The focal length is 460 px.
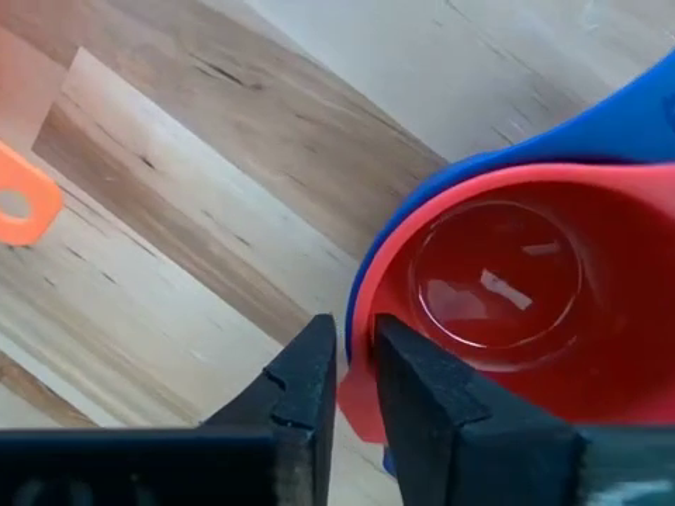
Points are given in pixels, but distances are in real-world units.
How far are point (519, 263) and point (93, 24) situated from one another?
0.157 meters

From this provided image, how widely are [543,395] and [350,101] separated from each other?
0.330ft

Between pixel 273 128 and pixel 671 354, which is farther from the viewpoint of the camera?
pixel 273 128

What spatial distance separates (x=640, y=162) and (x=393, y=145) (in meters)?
0.074

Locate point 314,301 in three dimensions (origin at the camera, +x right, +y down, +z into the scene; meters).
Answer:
(-0.009, 0.017, 0.164)

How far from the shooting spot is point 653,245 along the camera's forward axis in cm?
9.5

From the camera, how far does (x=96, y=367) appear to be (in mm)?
187

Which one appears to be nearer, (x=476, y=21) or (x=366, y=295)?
(x=366, y=295)

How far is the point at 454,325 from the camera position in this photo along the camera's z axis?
14.2cm

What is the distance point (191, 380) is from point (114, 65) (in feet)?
0.395

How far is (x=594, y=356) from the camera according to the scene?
118 millimetres

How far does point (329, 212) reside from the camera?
15.5cm

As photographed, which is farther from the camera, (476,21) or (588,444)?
(476,21)

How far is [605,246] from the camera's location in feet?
0.367

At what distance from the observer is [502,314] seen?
138 millimetres

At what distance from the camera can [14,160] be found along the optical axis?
12.5cm

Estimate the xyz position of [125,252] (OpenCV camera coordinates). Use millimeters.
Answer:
(-81, 0, 170)

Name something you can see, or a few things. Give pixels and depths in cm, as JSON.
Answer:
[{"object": "red measuring cup", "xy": [518, 288], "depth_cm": 13.6}]
